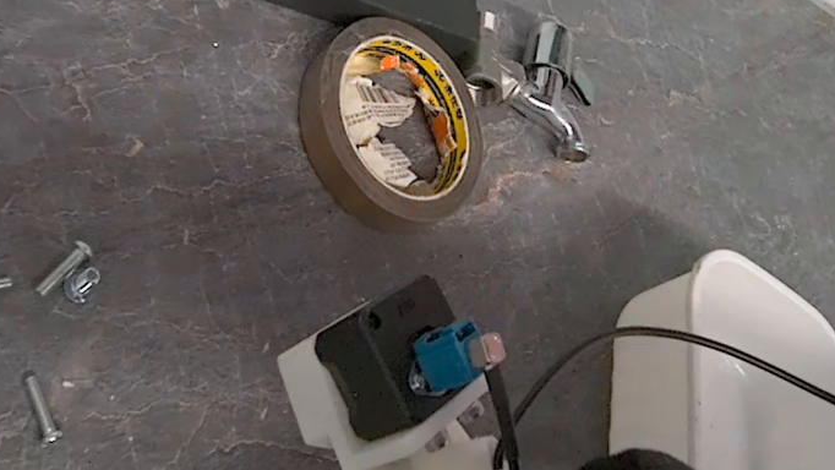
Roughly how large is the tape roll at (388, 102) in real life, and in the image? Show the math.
Actual size ≈ 9.6 cm
Edge pixels: (328, 48), (456, 208)
Size in the image = √((456 - 328)² + (208 - 48)²) = 205 px
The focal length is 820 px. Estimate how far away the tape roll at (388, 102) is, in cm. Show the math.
Depth = focal length × actual size / size in the image = 820 × 9.6 / 205 = 38.4 cm
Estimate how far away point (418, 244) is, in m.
0.40
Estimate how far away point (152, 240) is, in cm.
32.2
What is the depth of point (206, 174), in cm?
34.5
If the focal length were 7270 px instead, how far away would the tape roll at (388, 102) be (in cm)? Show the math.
Depth = focal length × actual size / size in the image = 7270 × 9.6 / 205 = 340.4 cm
